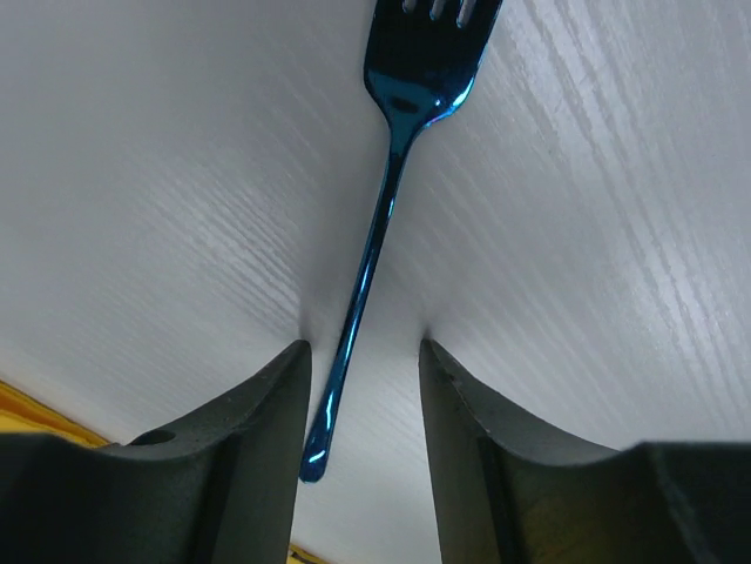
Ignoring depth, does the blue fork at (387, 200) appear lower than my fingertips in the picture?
No.
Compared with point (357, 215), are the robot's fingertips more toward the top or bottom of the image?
The robot's fingertips are nearer the bottom of the image than point (357, 215).
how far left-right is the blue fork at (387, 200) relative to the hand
About 7 millimeters right, I think.
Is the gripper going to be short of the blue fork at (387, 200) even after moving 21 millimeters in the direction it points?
no
